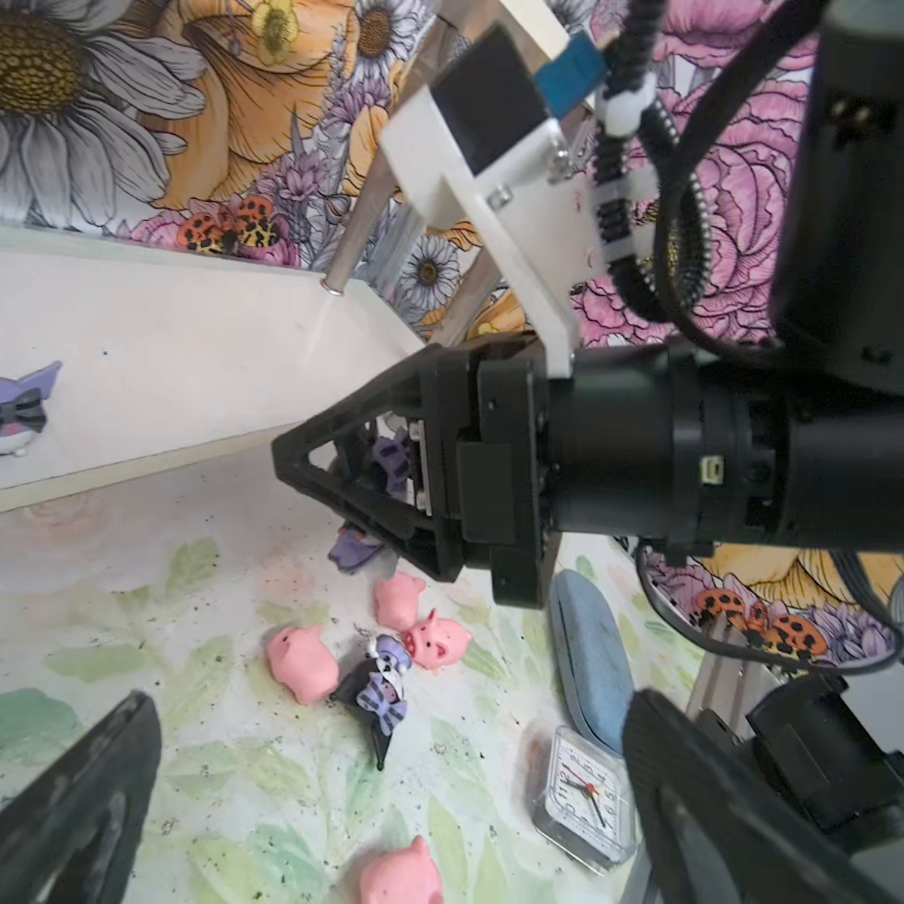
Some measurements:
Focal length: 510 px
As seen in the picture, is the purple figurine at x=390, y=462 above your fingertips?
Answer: Yes.
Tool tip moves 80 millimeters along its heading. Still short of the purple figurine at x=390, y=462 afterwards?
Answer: Yes.
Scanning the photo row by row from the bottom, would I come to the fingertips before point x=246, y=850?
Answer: No.
